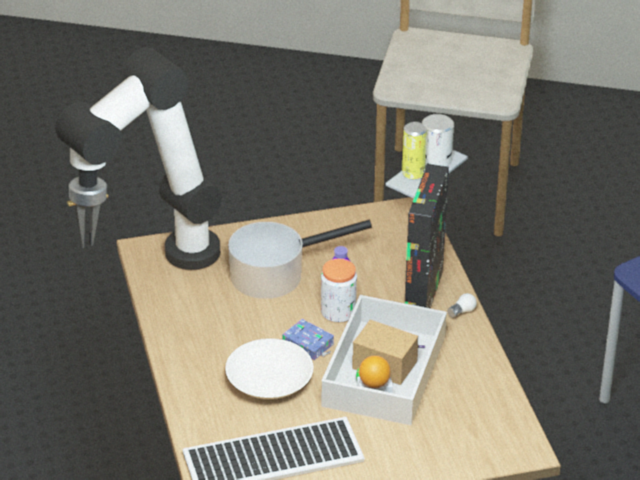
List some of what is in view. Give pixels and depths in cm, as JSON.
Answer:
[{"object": "pot", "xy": [274, 256], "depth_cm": 464.4}, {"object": "box", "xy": [387, 348], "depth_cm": 426.7}]

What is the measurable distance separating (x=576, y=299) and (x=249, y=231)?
157.2 cm

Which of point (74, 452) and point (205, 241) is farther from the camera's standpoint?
point (74, 452)

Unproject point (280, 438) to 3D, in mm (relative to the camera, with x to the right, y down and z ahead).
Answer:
(-83, 418, 4138)

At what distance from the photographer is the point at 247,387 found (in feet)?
14.038

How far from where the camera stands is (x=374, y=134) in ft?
21.399

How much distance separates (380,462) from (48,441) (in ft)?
5.002

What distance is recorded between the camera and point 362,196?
6.250m

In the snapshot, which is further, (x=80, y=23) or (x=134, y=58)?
(x=80, y=23)

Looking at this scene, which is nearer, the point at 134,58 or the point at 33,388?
the point at 134,58

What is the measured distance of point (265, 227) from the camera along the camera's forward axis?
181.36 inches

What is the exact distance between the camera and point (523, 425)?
4199 millimetres

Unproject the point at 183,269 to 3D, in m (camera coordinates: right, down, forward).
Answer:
(-0.320, 0.069, 4.606)

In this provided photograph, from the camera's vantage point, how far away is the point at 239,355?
14.197 feet

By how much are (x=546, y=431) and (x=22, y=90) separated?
7.678ft

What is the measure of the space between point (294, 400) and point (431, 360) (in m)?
0.313

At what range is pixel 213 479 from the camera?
159.09 inches

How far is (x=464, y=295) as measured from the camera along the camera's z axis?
4478mm
